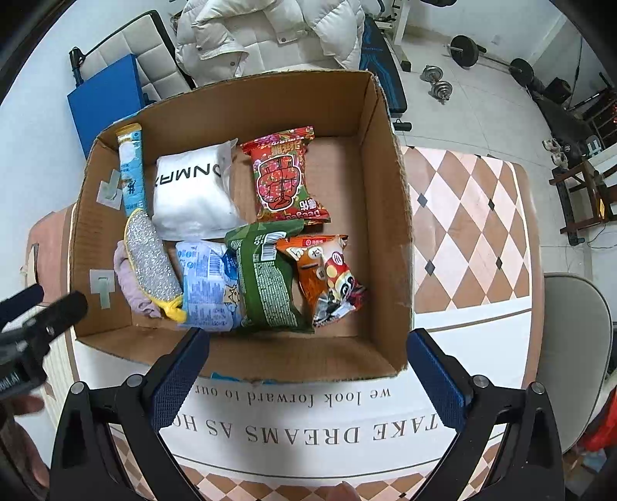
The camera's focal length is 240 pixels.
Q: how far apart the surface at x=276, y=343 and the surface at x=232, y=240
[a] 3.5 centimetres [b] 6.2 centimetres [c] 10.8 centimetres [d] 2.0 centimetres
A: [c] 10.8 centimetres
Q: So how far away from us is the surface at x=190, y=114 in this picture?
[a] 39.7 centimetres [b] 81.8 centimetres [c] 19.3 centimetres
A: [c] 19.3 centimetres
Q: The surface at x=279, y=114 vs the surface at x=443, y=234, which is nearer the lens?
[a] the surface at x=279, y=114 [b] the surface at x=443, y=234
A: [a] the surface at x=279, y=114
